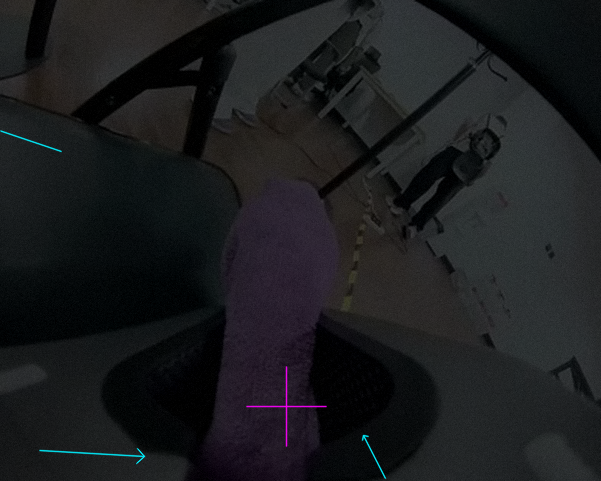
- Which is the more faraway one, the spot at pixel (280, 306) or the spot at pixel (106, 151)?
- The spot at pixel (106, 151).
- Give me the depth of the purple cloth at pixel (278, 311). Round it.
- 8cm.
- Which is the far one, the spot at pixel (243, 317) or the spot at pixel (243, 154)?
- The spot at pixel (243, 154).
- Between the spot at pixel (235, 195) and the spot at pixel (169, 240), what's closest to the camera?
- The spot at pixel (169, 240).
